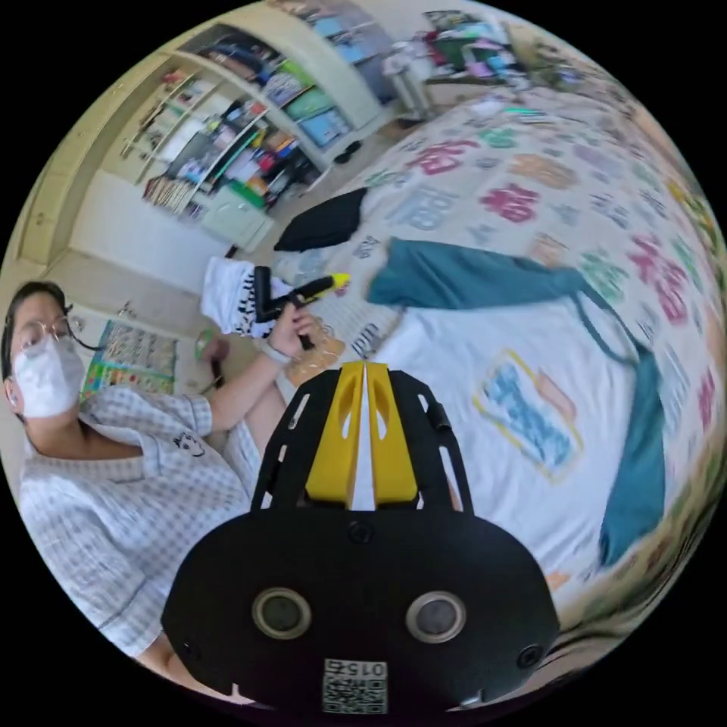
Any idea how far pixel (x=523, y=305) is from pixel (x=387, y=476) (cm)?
Straight line: 27.3 cm.
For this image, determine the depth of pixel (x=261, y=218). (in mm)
The camera is 1903 mm from pixel (x=261, y=218).
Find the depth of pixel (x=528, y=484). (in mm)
It's 172 mm away.
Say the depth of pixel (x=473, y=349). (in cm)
Roughly 23.7 cm.
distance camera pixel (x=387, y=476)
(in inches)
That's 2.5 in.
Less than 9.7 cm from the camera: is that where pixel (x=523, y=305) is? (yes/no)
No.
